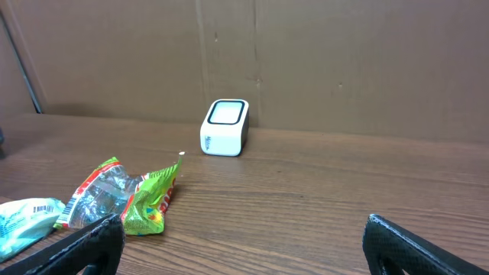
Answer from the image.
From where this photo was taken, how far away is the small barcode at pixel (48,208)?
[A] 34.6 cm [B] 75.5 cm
A
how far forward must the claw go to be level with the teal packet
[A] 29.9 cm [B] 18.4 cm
B
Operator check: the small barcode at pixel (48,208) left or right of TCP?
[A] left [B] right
A
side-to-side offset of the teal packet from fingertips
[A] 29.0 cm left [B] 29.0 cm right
A
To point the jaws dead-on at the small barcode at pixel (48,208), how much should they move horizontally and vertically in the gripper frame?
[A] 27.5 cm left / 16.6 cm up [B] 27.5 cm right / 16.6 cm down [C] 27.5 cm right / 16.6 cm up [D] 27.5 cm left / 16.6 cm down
D
